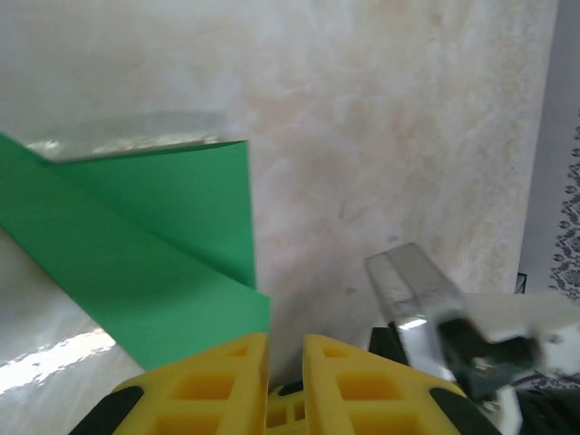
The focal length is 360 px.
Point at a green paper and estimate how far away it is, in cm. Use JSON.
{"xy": [168, 307], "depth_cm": 12.8}
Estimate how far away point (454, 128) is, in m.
0.29
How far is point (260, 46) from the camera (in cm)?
13.8
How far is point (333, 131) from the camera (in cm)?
17.9
